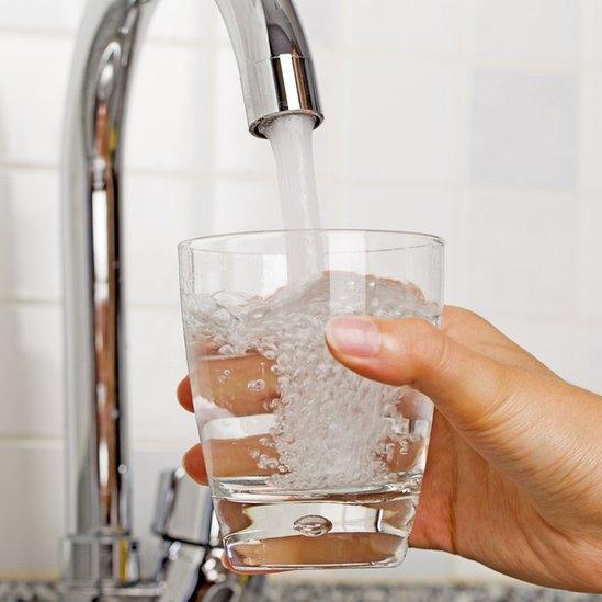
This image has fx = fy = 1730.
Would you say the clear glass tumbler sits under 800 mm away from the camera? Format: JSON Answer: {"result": true}
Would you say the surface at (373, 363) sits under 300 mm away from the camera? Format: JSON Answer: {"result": false}
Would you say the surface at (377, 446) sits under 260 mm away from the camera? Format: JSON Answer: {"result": false}
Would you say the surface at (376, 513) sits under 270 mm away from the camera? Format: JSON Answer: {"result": false}
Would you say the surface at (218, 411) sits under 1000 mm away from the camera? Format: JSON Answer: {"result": true}
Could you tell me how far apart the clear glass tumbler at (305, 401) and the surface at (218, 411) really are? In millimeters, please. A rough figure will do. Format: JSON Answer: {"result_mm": 34}
